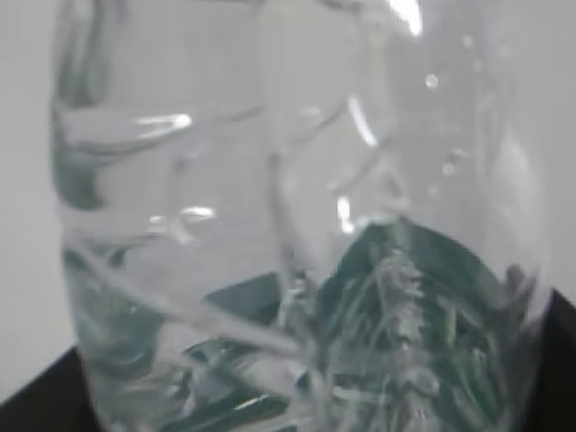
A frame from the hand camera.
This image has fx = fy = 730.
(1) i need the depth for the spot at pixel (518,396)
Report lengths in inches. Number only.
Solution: 4.2
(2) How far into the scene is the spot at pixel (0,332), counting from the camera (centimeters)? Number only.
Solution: 29.5
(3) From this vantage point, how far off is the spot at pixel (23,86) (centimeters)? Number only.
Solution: 31.7
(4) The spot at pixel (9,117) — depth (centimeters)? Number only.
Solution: 30.7
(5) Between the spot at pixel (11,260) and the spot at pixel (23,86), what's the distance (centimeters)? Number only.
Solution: 7.3
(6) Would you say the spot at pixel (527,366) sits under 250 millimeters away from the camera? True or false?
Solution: True.
